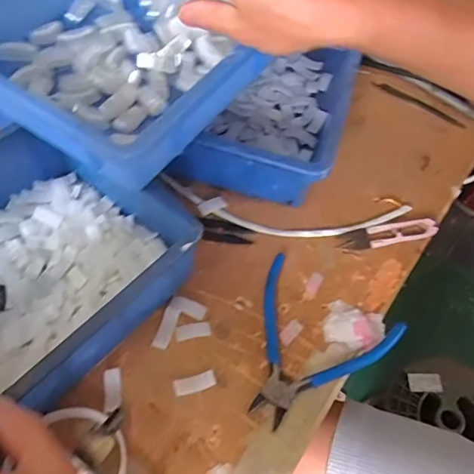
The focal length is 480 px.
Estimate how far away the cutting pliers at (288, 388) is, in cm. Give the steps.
Edges: (248, 411), (406, 326)
Physical size parallel to the image plane ~ 15.0 cm
Apparent size = sqrt((406 - 248)**2 + (411 - 326)**2) = 179 px
Distance = focal length * physical size / apparent size = 480 * 15.0 / 179 = 40.2 cm
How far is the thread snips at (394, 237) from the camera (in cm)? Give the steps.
Edges: (338, 245), (438, 226)
Physical size parallel to the image plane ~ 10.0 cm
Apparent size = sqrt((438 - 338)**2 + (245 - 226)**2) = 102 px
Distance = focal length * physical size / apparent size = 480 * 10.0 / 102 = 47.1 cm
